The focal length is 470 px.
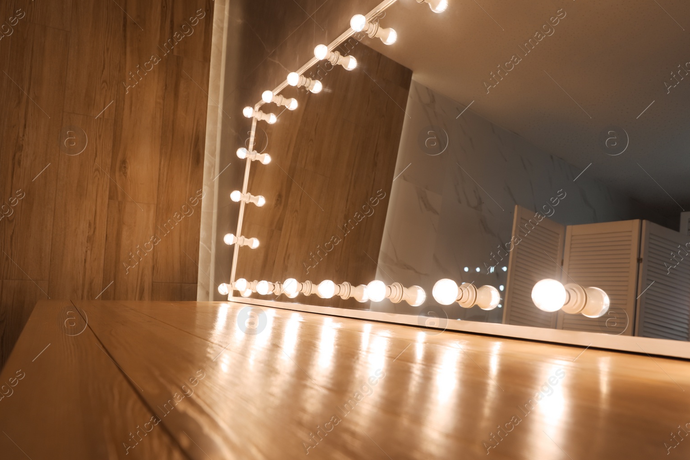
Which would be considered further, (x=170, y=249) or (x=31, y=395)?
(x=170, y=249)

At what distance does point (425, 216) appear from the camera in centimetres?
103

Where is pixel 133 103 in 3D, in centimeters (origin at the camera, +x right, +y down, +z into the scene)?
(-101, -60, 225)

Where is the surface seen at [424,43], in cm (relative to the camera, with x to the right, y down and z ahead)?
(19, -44, 112)

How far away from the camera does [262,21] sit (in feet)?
7.32

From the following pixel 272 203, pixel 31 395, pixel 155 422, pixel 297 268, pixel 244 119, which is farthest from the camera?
pixel 244 119

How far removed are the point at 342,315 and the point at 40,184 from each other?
5.16 ft

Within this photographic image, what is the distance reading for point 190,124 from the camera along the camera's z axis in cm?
240

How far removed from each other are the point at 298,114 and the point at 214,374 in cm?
171

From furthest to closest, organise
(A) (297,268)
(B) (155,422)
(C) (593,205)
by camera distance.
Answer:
(A) (297,268)
(C) (593,205)
(B) (155,422)

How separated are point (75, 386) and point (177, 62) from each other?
2402 mm

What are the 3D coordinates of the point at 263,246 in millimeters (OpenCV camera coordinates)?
(-342, 69, 1972)

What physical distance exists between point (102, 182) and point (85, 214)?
17 cm

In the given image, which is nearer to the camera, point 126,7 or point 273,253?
point 273,253

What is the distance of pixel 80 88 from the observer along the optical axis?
6.98 feet

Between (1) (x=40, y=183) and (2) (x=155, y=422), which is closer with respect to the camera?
(2) (x=155, y=422)

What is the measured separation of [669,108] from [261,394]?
60 cm

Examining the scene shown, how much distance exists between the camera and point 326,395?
0.26 m

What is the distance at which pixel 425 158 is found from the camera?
106 cm

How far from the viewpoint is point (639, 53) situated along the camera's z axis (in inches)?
25.0

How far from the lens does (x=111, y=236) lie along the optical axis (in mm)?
2188

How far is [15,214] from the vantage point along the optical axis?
1.98 metres

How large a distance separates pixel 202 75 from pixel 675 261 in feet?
7.81
